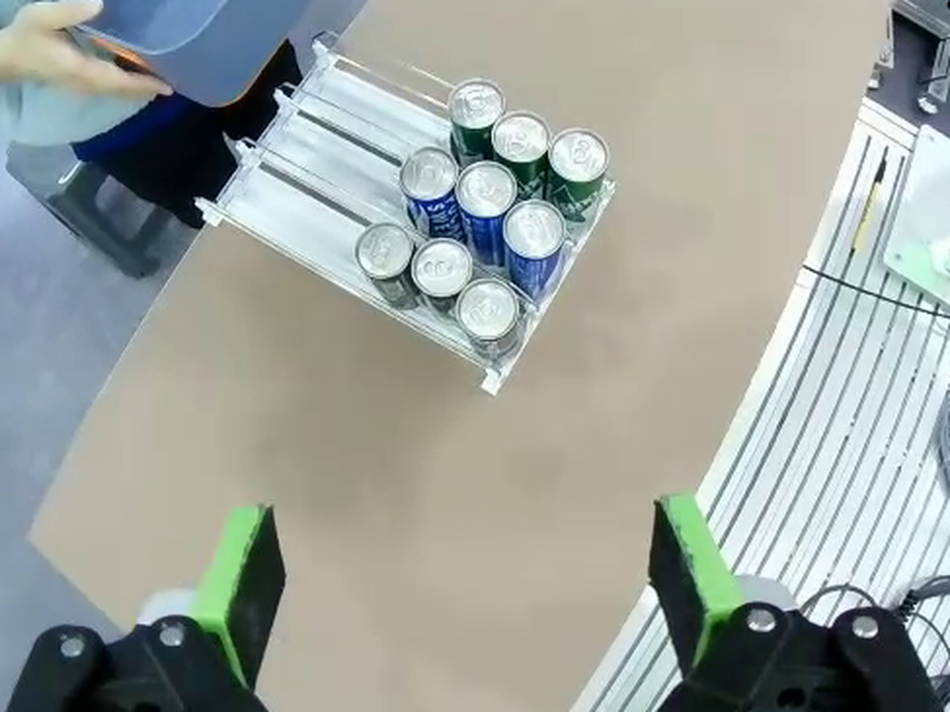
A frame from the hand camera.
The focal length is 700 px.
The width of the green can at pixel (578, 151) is 0.045 meters.
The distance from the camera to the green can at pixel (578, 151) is 0.587 meters.
